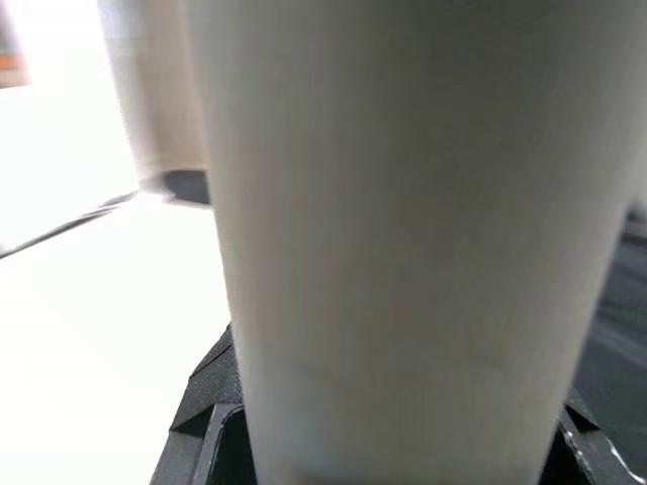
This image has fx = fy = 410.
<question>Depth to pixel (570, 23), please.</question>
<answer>4.1 cm</answer>
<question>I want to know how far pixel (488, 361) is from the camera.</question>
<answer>5.5 cm</answer>
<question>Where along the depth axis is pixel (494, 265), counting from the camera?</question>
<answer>5.0 cm</answer>
